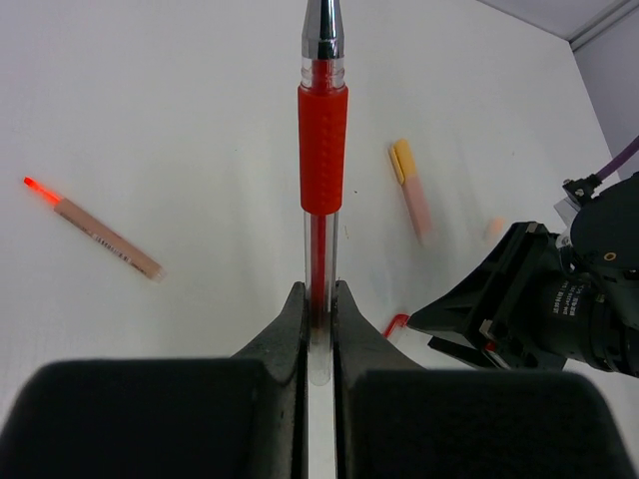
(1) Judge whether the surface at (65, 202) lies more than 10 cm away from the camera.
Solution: Yes.
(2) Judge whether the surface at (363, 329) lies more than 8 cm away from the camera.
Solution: Yes.
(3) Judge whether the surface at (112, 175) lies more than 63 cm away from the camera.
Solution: No.
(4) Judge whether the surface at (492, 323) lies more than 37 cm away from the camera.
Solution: No.
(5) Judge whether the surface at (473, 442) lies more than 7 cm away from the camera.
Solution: No.
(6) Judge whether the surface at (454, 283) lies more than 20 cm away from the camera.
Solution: Yes.
